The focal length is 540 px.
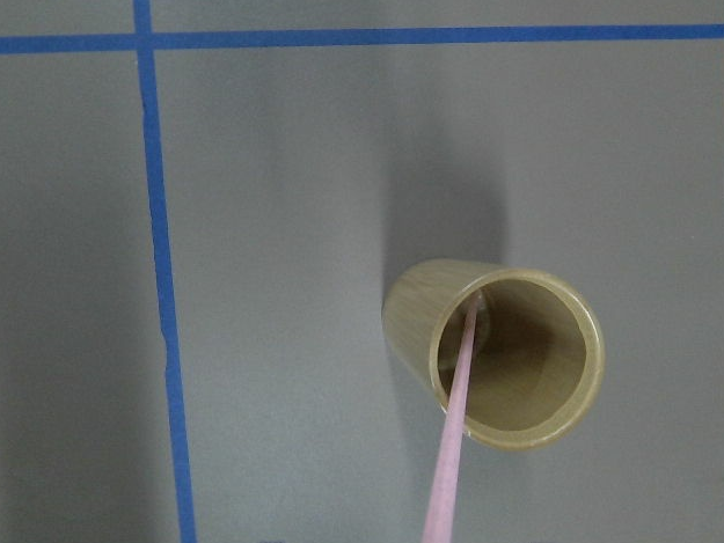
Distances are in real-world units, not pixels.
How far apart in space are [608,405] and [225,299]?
27.7cm

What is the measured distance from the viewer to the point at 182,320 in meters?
0.340

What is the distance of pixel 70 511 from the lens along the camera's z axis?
33.8 centimetres

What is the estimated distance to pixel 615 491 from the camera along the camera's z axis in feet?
1.267

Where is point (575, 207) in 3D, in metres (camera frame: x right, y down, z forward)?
(0.147, -0.044, 0.370)

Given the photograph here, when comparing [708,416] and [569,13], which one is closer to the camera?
[569,13]

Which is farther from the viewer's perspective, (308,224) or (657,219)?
(657,219)

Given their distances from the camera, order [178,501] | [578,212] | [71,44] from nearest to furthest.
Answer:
[71,44], [178,501], [578,212]

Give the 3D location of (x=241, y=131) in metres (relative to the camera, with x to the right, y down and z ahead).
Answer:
(-0.076, -0.088, 0.338)

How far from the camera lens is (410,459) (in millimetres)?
365

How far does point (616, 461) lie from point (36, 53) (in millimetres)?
468

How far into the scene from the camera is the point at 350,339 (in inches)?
13.96

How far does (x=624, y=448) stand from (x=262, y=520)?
10.22 inches

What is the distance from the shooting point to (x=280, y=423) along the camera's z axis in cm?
35.2

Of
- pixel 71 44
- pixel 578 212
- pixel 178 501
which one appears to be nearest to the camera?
pixel 71 44

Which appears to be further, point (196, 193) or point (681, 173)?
point (681, 173)

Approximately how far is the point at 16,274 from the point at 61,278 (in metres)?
0.026

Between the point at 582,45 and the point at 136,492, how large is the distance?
0.417m

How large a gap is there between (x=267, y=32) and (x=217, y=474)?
0.284 meters

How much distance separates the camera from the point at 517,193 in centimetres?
36.4

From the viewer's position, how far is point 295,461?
1.164ft

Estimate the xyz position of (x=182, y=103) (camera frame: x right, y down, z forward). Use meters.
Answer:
(-0.111, -0.104, 0.332)

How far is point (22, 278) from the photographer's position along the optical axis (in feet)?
1.070
